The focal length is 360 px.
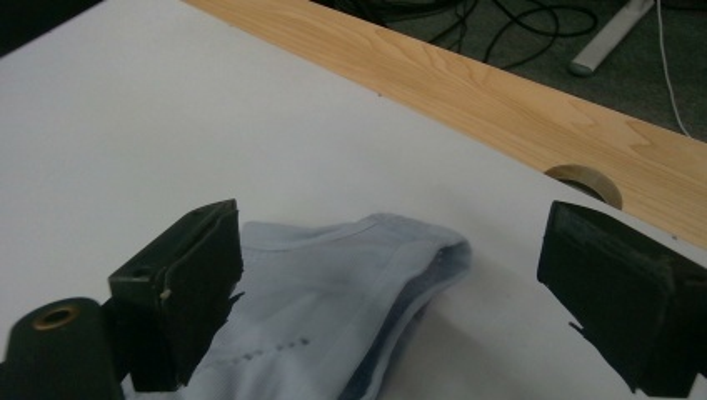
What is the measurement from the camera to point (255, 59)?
337 mm

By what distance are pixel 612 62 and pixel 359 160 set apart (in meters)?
1.30

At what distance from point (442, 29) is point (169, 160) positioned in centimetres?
135.0

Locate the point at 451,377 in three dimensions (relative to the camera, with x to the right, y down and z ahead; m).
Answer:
(0.046, 0.084, 0.171)

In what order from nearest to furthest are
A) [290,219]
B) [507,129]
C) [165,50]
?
1. [290,219]
2. [507,129]
3. [165,50]

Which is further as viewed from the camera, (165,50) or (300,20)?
(300,20)

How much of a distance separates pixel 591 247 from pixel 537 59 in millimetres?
1363

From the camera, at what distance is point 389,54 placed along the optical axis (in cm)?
34.5

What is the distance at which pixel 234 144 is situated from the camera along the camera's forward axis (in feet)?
0.91

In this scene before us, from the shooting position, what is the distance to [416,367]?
0.17 m

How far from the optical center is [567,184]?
0.24 m

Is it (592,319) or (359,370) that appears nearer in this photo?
(592,319)

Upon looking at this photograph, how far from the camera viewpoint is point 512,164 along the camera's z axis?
0.23 meters

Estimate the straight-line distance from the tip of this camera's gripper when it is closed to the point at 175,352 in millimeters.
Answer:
66

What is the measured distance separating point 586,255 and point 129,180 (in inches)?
11.52

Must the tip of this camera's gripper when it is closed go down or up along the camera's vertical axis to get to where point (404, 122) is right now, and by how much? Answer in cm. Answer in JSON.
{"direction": "up", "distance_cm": 6.3}

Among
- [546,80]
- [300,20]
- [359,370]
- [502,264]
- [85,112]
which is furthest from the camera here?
[546,80]

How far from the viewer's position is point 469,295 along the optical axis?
191mm

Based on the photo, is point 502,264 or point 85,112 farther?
point 85,112

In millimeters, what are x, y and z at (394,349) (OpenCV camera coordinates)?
(21, 75, 180)

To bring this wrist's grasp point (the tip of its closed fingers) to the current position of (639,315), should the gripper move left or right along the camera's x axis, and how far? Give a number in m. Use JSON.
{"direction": "right", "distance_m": 0.043}

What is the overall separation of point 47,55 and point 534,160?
19.66 inches

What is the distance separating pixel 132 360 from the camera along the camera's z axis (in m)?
0.06

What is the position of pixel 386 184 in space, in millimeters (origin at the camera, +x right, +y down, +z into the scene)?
(22, -10, 237)

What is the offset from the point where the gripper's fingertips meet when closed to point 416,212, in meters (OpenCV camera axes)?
(0.030, 0.001, 0.110)

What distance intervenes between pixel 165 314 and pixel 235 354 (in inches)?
4.99

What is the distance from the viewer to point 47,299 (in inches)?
8.79
